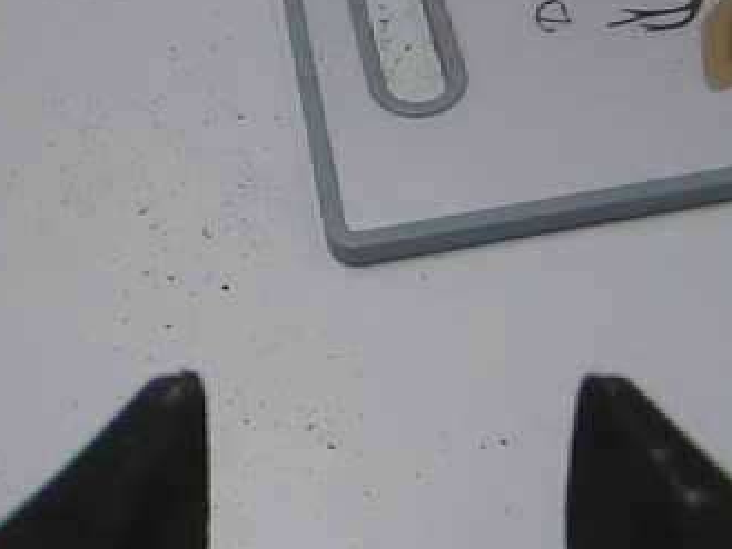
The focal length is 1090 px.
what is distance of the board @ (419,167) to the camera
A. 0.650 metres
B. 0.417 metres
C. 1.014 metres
B. 0.417 metres
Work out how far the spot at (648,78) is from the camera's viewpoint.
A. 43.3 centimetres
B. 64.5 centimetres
A. 43.3 centimetres
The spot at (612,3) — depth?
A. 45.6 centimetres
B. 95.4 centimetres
A. 45.6 centimetres
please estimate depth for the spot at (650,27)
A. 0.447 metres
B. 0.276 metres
A. 0.447 metres
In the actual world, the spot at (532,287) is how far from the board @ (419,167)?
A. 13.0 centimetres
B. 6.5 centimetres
B. 6.5 centimetres
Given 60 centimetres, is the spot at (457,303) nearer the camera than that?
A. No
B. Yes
B. Yes
